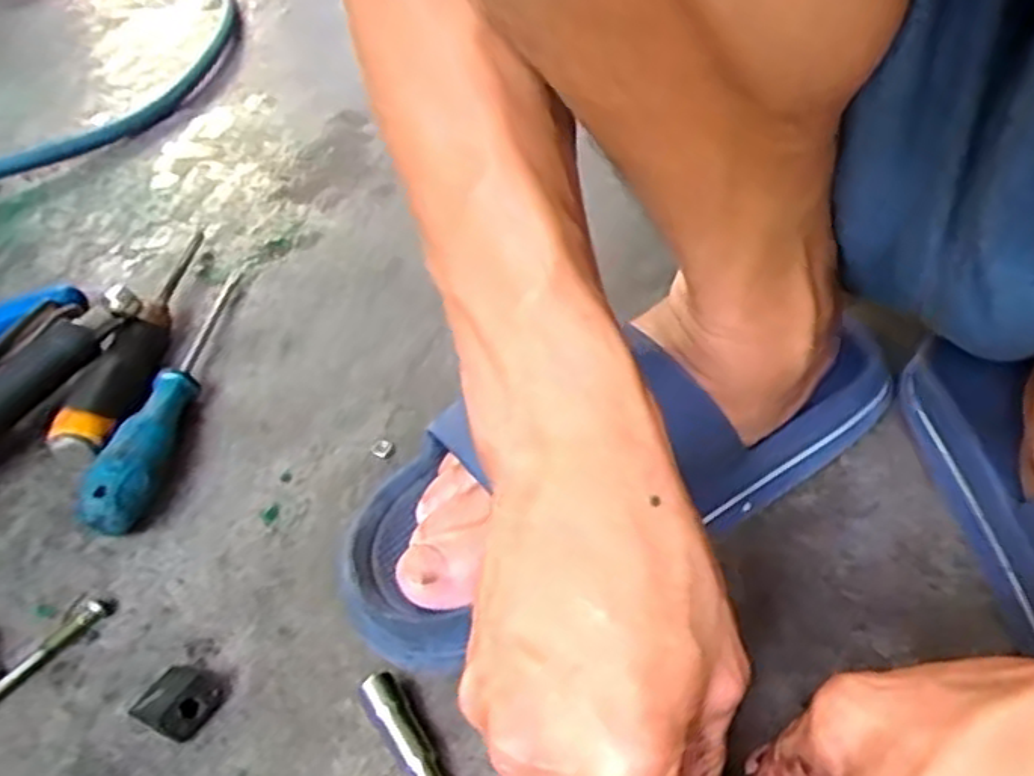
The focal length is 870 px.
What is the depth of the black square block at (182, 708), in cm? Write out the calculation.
Edges: (211, 671), (155, 731)
Actual span parallel to the image plane ≈ 3.1 cm
Apparent span = √((211 − 155)² + (731 − 671)²) = 82 px
Distance from the camera = focal length × actual span / apparent span = 870 × 3.1 / 82 = 32.9 cm
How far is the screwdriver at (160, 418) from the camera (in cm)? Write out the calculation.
Edges: (241, 276), (76, 505)
Actual span parallel to the image plane ≈ 14.6 cm
Apparent span = √((241 − 76)² + (505 − 276)²) = 282 px
Distance from the camera = focal length × actual span / apparent span = 870 × 14.6 / 282 = 45.0 cm
